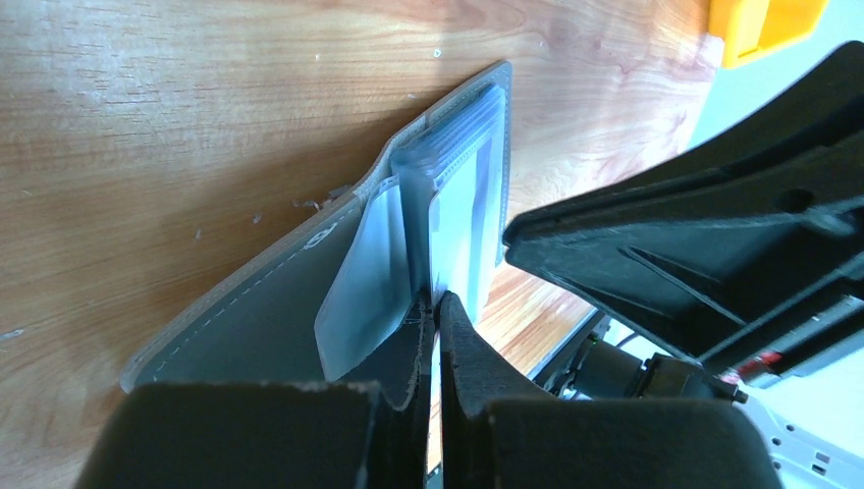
How distant is the grey card holder near <238, 338> from the gripper fingertips?
=> 6.4 centimeters
